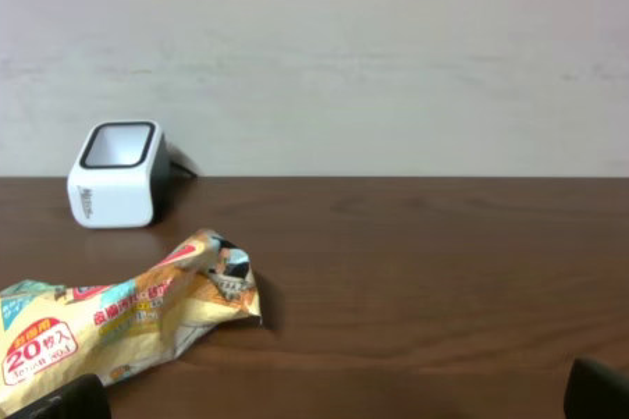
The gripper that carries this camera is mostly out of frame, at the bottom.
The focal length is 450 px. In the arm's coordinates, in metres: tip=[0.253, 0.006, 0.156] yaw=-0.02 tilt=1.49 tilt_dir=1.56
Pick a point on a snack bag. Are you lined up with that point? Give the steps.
Snack bag: at (56, 331)
Spot straight below the gripper: below the picture
Offset right in the picture ≈ -0.156 m
Offset up in the picture ≈ 0.130 m
Picture right, in the arm's axes = (cos(yaw), sin(yaw)) = (cos(-0.02), sin(-0.02)) = (1.000, -0.020)
Picture up, in the arm's axes = (-sin(yaw), cos(yaw)) = (0.020, 1.000)
Move = offset right × picture right + offset up × picture up = -0.156 × (1.000, -0.020) + 0.130 × (0.020, 1.000) = (-0.153, 0.133) m
Goal = tip + move = (0.253, 0.006) + (-0.153, 0.133) = (0.100, 0.139) m
Length of the move = √((-0.153)² + 0.133²) = 0.203 m
Lined up (within 0.02 m)? 0.203 ≥ 0.02, so no
